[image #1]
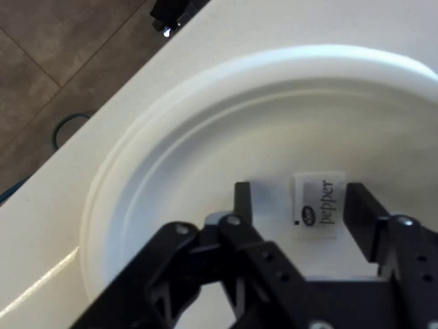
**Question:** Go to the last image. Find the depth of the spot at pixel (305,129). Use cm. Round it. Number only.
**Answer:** 16

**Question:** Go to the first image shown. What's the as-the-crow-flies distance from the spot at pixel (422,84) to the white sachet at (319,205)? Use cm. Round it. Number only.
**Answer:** 7

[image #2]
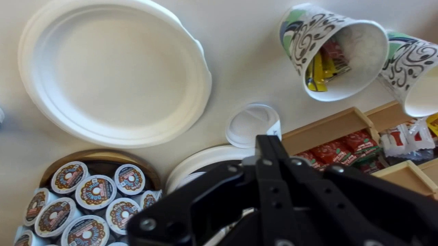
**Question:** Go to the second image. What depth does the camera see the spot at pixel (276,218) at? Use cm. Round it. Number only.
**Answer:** 8

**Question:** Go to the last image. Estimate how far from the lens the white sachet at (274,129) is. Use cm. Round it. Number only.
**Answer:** 44

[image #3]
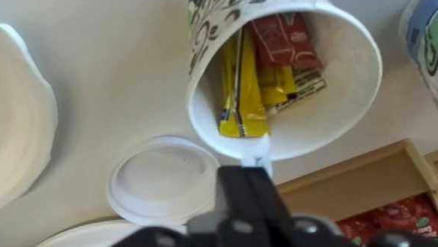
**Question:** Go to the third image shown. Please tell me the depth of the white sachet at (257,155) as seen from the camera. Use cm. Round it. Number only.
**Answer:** 28

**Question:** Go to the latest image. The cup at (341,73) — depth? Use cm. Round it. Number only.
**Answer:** 29

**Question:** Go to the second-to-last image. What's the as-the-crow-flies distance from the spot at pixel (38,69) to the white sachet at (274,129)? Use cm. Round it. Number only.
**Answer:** 34

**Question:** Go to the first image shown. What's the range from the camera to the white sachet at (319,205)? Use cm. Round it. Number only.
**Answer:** 17

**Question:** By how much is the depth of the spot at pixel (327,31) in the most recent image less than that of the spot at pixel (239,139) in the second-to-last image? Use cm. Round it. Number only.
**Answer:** 14

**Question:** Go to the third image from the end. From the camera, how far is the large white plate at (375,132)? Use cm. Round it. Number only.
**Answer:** 15

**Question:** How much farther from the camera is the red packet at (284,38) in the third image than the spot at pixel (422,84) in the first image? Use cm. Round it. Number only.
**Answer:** 16

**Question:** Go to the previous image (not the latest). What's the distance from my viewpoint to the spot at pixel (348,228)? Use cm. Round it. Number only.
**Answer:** 8

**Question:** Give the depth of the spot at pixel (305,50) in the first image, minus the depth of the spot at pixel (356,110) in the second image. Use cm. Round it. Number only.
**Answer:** -30

